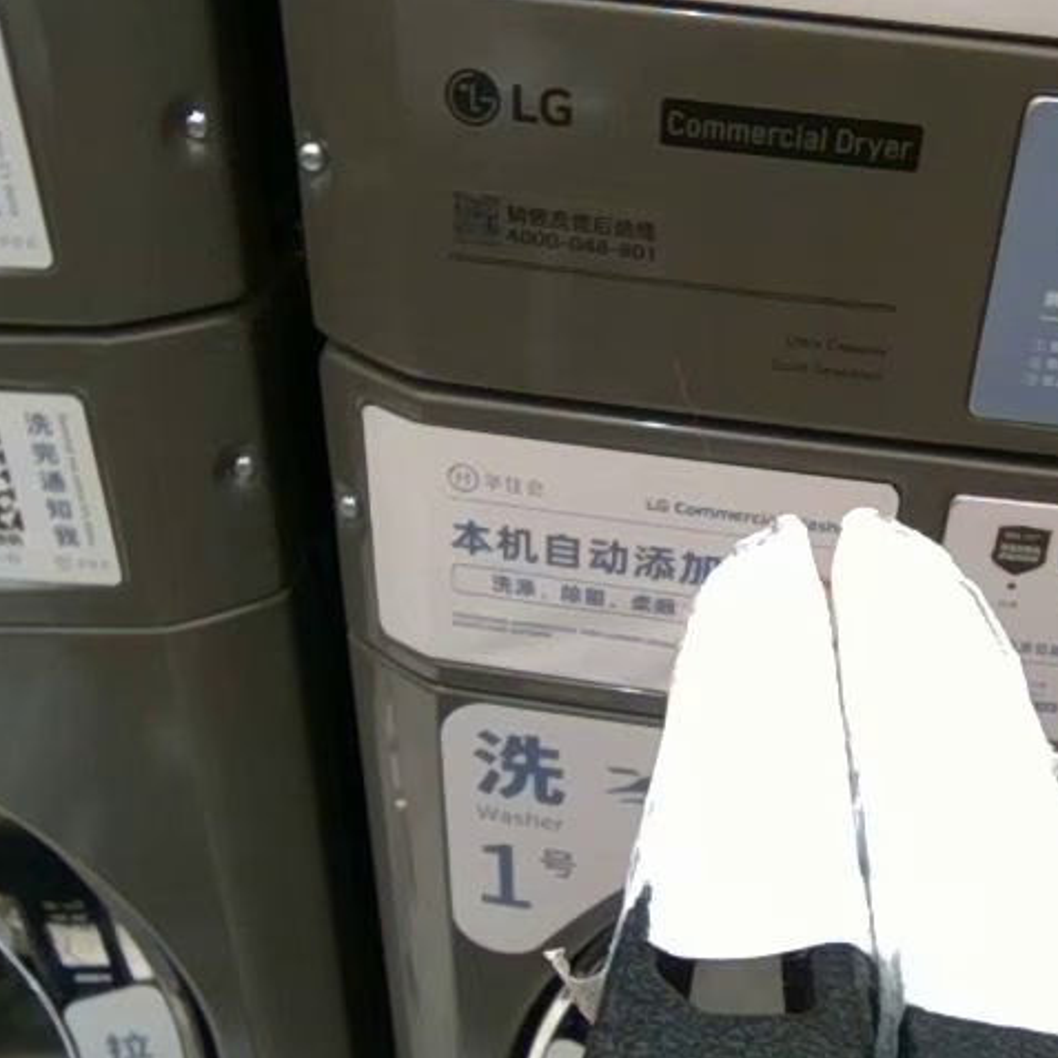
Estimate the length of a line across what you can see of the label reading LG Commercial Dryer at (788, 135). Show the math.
Physical span ~ 7.7 cm
Endpoints: (660, 121), (920, 150)
Span in pixels = sqrt((920 - 660)**2 + (150 - 121)**2) = 262 px
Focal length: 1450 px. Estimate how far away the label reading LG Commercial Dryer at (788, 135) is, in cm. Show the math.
Distance from the camera = focal length * physical span / span in pixels = 1450 * 7.7 / 262 = 42.6 cm
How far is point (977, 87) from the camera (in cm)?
40.7
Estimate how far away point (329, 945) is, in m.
0.74
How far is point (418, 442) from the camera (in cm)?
50.7
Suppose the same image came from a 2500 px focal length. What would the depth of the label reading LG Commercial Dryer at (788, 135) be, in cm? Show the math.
Distance from the camera = focal length * physical span / span in pixels = 2500 * 7.7 / 262 = 73.5 cm
